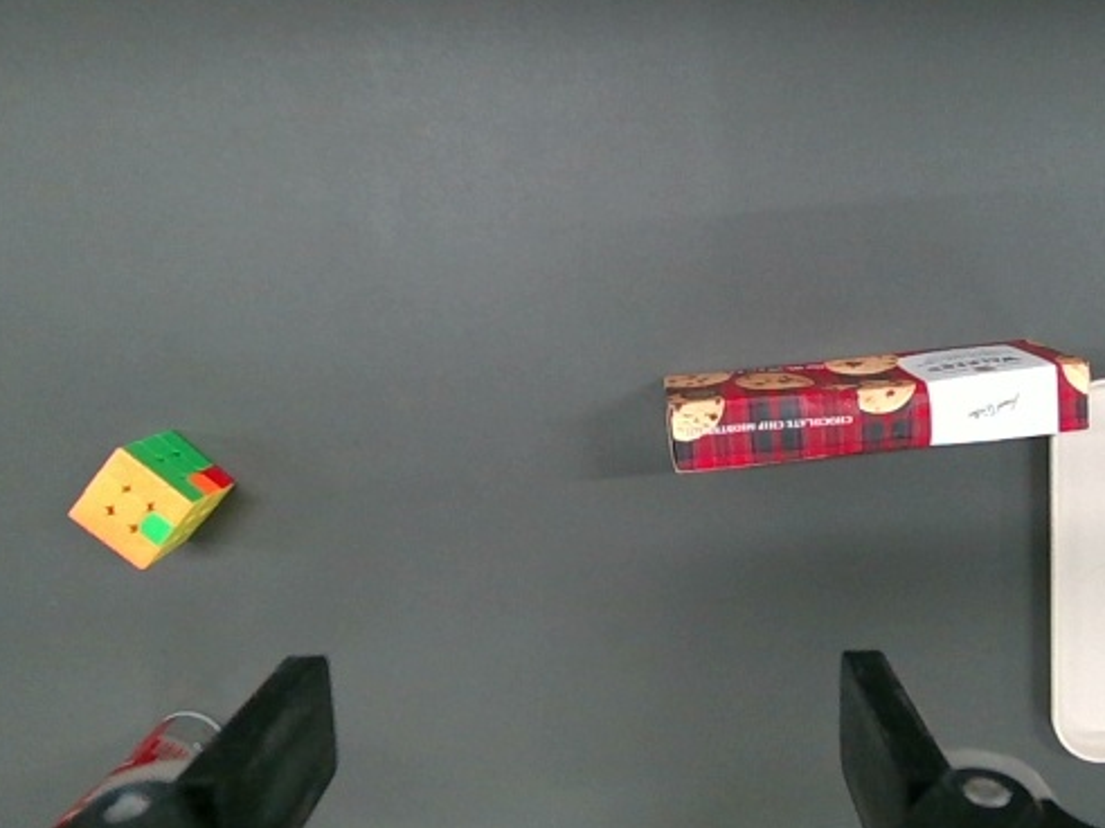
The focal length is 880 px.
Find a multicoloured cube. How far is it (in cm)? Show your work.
Position in the image: (154, 500)
Opposite edges: (105, 460), (192, 532)
Size in the image = √((192 − 105)² + (532 − 460)²) = 113 px
Real size ≈ 6.7 cm
Depth = focal length × real size / size in the image = 880 × 6.7 / 113 = 52.2 cm
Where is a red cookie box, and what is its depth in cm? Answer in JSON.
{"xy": [874, 403], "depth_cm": 48.3}
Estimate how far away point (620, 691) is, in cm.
59.9
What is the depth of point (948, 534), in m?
0.581
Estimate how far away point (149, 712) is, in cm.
60.5
